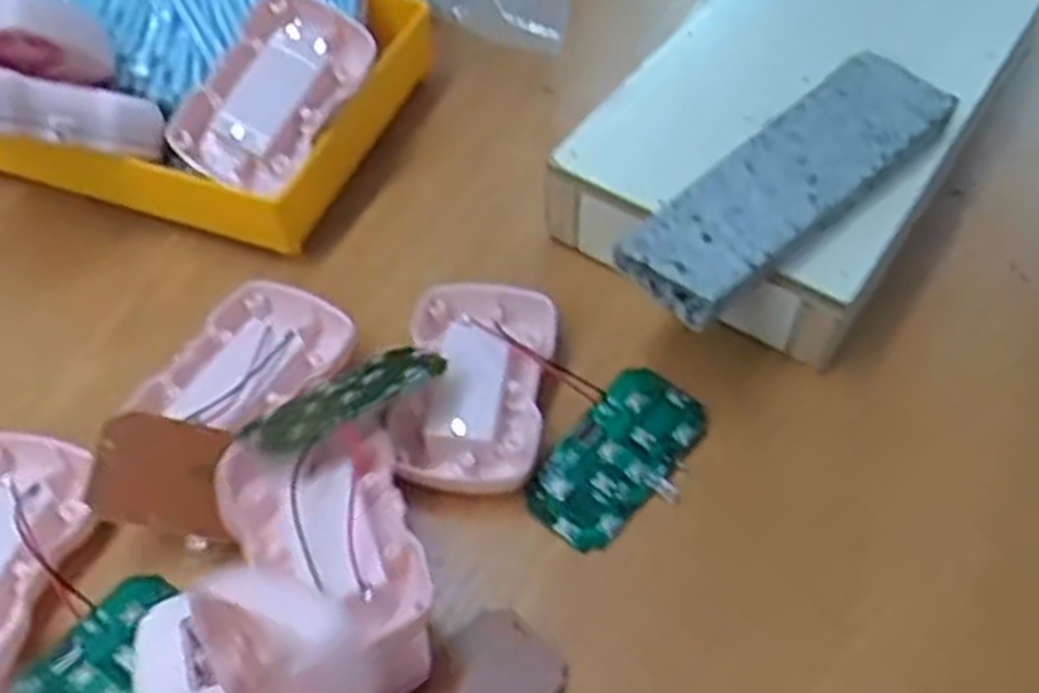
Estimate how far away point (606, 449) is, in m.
0.364
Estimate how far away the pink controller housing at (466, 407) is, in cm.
37.7
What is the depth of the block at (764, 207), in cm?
38.2
